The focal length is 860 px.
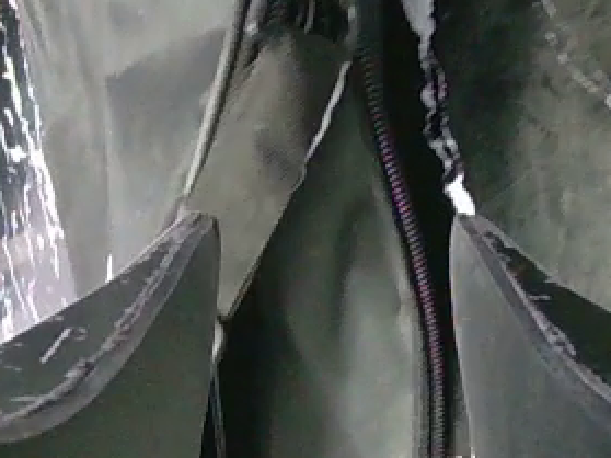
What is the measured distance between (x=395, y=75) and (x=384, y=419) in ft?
0.297

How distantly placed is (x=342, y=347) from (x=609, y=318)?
0.473 ft

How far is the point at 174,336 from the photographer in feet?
0.363

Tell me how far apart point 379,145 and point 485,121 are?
1.01 inches

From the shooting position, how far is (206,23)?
176 millimetres

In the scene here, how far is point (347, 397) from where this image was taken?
242 millimetres

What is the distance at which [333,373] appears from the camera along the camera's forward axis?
243mm

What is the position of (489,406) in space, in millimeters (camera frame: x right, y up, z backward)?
(24, -23, -115)

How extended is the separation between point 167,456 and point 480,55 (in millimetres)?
115

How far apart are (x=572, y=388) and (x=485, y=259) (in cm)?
4.2

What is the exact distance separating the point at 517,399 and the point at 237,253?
0.325ft

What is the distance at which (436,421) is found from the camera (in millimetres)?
226

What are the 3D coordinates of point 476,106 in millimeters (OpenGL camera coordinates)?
(39, 28, -191)

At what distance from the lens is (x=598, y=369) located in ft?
0.268

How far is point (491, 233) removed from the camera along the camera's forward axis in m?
0.132

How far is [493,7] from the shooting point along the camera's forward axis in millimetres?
178

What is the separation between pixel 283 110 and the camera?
0.172 metres

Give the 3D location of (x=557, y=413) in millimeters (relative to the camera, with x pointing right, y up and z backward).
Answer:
(24, -17, -81)
